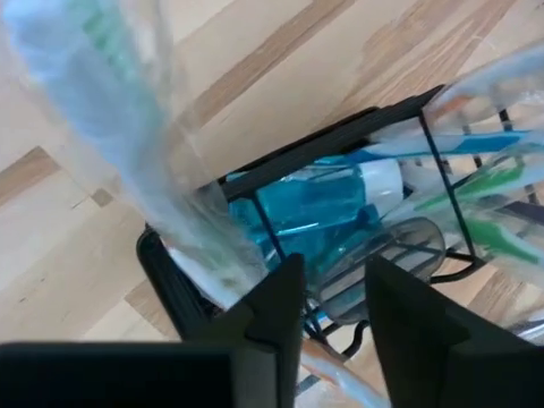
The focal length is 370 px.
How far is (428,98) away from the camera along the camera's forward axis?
0.439 feet

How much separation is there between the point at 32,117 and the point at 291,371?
19.0 centimetres

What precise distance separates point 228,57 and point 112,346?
0.681ft

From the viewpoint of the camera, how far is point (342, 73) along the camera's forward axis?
0.236 metres

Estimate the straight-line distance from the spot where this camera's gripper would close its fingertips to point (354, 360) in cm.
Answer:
16.7

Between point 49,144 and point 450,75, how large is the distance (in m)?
0.259

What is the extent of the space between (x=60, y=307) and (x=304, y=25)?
0.701 ft

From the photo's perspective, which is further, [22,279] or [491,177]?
[22,279]

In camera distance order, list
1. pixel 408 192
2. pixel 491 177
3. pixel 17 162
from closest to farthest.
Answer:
1. pixel 491 177
2. pixel 408 192
3. pixel 17 162

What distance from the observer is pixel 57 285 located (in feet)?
0.658

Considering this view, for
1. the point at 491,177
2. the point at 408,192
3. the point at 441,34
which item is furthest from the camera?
the point at 441,34

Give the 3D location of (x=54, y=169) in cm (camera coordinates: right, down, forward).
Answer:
(-11.2, -1.8, 19.9)

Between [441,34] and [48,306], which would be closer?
[48,306]

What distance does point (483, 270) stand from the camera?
269mm

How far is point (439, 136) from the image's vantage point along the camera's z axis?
14.5 cm

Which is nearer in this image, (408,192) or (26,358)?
(26,358)

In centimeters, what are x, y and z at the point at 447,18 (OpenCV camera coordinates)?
(12.6, -13.4, 25.5)

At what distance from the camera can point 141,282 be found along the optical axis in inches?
8.29

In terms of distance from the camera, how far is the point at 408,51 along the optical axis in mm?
248

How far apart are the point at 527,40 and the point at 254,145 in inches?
9.36

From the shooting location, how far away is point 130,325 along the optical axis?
0.689ft

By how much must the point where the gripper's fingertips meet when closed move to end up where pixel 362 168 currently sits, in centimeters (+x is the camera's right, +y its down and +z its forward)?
(2.8, -3.7, 8.0)

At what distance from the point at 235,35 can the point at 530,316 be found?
30.9 cm

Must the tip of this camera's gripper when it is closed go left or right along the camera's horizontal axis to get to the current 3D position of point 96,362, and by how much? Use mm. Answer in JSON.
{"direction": "left", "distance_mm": 36}

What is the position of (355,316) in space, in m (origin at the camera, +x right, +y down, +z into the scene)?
(0.033, 0.044, 0.143)

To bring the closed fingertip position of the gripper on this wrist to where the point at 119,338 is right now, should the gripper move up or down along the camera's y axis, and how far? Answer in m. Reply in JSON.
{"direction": "down", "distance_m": 0.055}

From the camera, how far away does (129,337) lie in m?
0.210
